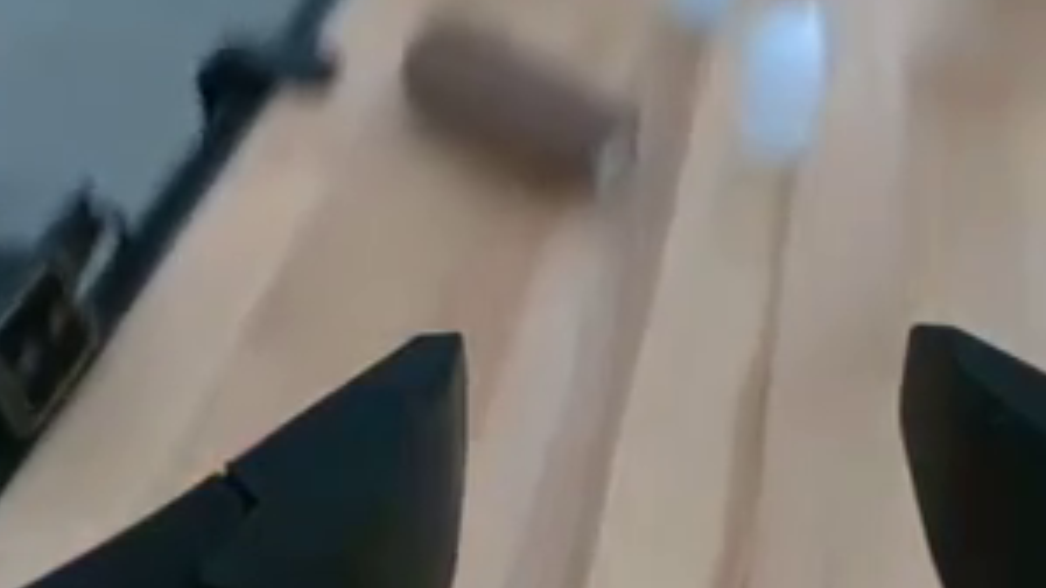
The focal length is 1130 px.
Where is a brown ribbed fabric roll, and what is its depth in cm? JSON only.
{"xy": [509, 103], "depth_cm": 46.2}
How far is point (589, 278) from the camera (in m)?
0.430
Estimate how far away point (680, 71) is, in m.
0.532
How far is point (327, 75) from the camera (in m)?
0.513
